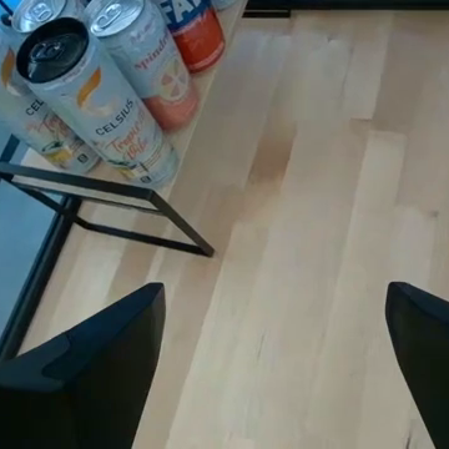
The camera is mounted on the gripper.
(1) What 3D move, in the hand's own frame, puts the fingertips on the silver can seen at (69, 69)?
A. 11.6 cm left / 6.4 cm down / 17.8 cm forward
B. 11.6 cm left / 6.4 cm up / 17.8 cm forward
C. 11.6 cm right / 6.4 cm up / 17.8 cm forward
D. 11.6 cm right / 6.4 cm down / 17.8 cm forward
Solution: B. 11.6 cm left / 6.4 cm up / 17.8 cm forward
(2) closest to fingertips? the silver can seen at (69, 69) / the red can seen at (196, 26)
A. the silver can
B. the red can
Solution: A. the silver can
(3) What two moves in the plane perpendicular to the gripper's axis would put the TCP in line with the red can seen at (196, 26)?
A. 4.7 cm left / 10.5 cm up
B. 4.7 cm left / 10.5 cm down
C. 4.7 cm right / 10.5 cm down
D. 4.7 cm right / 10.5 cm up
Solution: A. 4.7 cm left / 10.5 cm up
